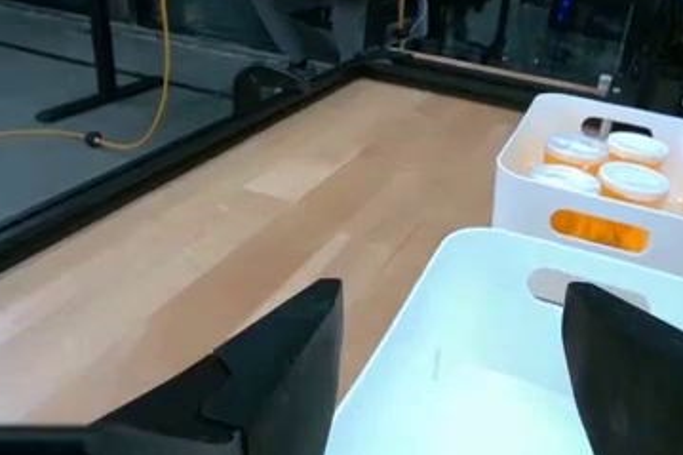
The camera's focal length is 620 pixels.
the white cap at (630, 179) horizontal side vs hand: right
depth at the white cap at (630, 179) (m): 0.404
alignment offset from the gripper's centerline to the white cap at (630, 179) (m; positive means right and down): [0.139, 0.067]
